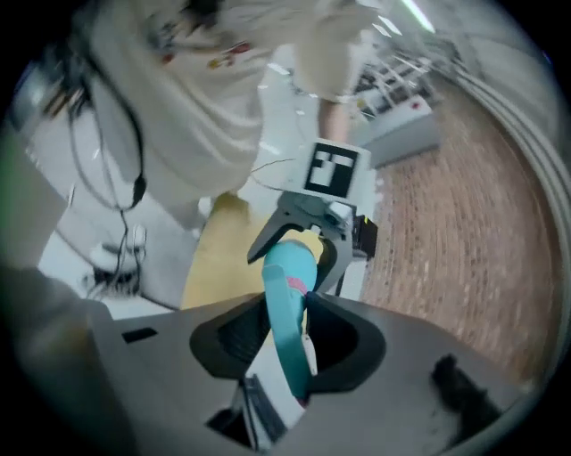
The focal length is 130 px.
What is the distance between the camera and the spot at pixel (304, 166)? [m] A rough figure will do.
about 0.14m
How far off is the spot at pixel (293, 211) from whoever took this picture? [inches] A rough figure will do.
about 7in
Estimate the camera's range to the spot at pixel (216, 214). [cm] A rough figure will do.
about 50cm
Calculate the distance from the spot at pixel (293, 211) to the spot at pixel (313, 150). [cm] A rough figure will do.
about 8cm
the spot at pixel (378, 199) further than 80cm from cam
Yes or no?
yes
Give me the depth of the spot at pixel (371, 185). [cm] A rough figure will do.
about 205cm
